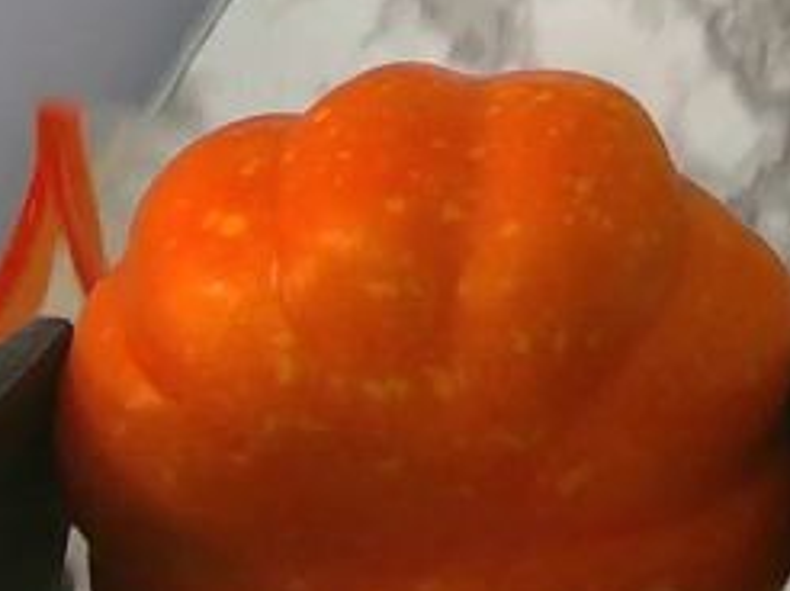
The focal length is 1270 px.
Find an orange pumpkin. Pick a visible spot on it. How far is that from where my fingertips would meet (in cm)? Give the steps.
Where the fingertips would meet: pixel (441, 347), depth ≈ 14.9 cm
Orange pumpkin: pixel (431, 476), depth ≈ 10.8 cm
Forward = object depth − fingertip depth = 10.8 − 14.9 = -4.1 cm
Right of the fingertips ≈ 0.1 cm
Down from the fingertips ≈ 0.6 cm
Distance = √(forward² + right² + down²) = √((-4.1)² + 0.1² + 0.6²) = 4.1 cm
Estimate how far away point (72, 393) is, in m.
0.123
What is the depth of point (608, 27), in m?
0.426
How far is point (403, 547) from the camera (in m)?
0.111
